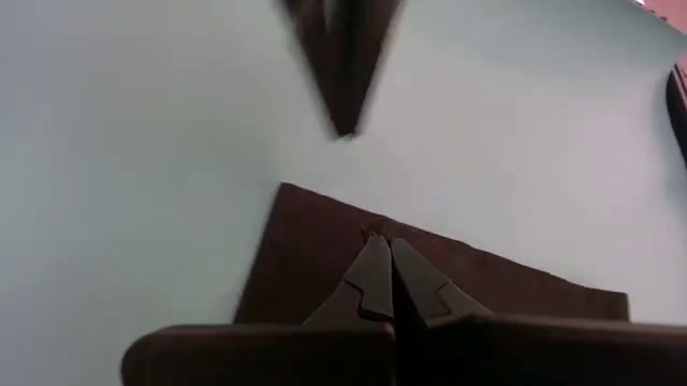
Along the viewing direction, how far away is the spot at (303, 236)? 17.8 cm
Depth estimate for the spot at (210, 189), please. 17.6 cm
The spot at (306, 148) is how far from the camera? 20.7 cm
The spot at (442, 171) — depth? 24.0 cm
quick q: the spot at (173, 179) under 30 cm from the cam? yes
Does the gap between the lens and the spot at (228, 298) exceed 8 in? no
